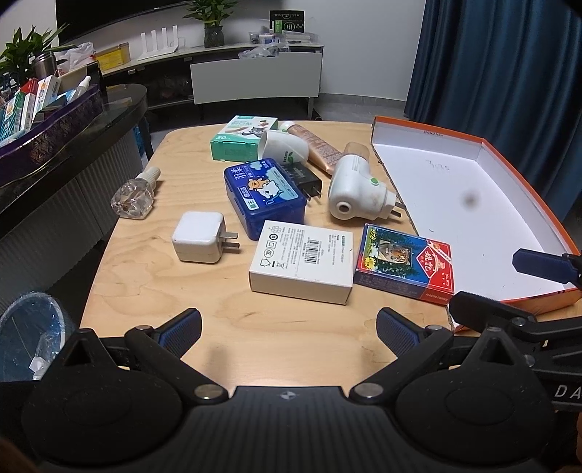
Q: distance between the tabletop seen at (153, 291) and the blue tin seen at (264, 198)? Answer: 0.130 meters
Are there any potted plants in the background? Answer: Yes, there are.
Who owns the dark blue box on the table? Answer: I can't tell from the photo who owns it.
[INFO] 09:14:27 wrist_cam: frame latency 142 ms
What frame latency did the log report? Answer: 142 ms
please estimate depth for the tabletop seen at (153, 291) Answer: 0.214 meters
Work out how far the white carton seen at (304, 262) is from the white charger seen at (199, 242). Answer: 0.090 meters
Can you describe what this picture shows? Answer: A black gripper reaches over a light wooden table holding small boxes, white plug-like items and a large white bin with an orange rim, with shelves and plants behind.
